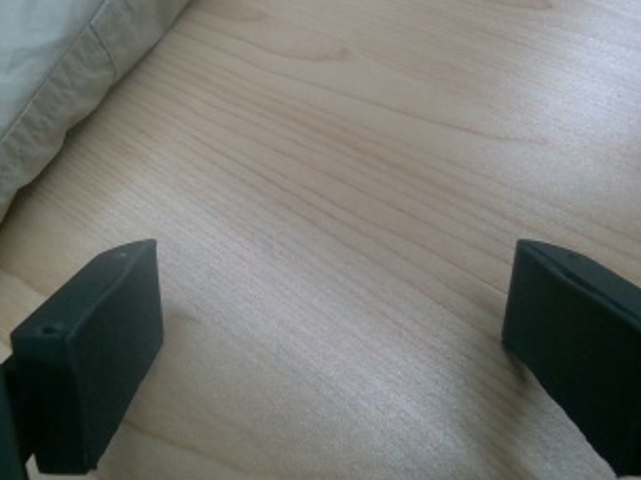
Point 428,345 — depth?
10.3 centimeters.
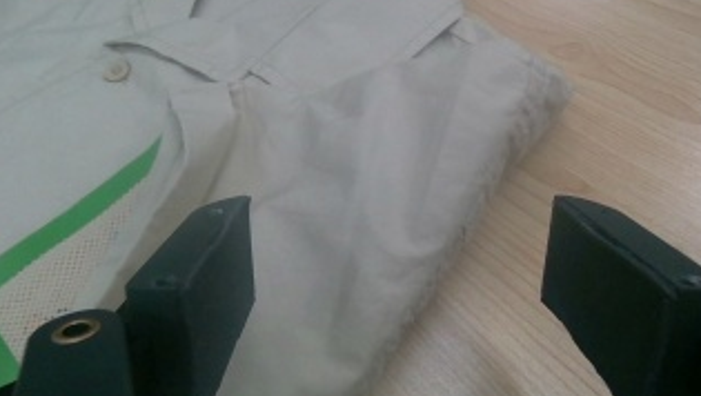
Point 268,121 — depth?
15.7 centimeters.
